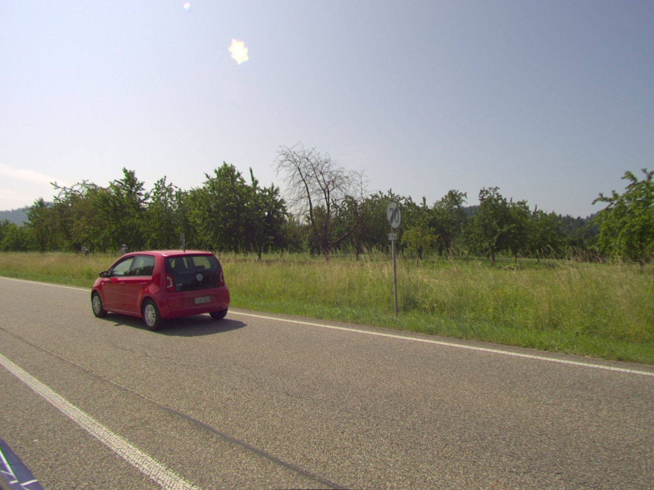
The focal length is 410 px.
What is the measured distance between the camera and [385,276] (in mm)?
12316

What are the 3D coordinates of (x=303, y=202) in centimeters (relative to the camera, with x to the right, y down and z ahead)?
(-188, -334, 3309)

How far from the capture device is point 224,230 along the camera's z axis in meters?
34.8

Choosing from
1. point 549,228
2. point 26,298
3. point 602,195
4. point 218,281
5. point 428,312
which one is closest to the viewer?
point 218,281

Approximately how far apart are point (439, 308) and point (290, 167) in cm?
2720

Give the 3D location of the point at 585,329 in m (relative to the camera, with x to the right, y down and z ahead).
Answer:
(4.63, 1.47, 7.37)

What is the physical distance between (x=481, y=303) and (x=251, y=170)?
3351 centimetres

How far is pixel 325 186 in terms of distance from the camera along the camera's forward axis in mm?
36917

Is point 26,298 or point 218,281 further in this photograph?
point 26,298

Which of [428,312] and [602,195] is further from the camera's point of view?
[602,195]

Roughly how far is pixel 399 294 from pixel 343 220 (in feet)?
111

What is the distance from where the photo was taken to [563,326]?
775cm

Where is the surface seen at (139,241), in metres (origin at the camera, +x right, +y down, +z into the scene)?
(-17.20, -0.35, 37.05)

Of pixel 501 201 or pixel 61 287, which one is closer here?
pixel 61 287

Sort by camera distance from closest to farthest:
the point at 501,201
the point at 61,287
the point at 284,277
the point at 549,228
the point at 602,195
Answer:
the point at 284,277 < the point at 61,287 < the point at 602,195 < the point at 501,201 < the point at 549,228

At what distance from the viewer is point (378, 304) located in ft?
34.0

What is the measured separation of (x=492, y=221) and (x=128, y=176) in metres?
35.5

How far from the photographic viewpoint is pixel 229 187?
31145 mm

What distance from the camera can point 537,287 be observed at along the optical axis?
9.07m

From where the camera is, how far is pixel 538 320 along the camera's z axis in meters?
7.94

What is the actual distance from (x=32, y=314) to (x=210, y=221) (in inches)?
906

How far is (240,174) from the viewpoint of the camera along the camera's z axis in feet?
110

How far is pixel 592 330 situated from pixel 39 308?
12780 mm
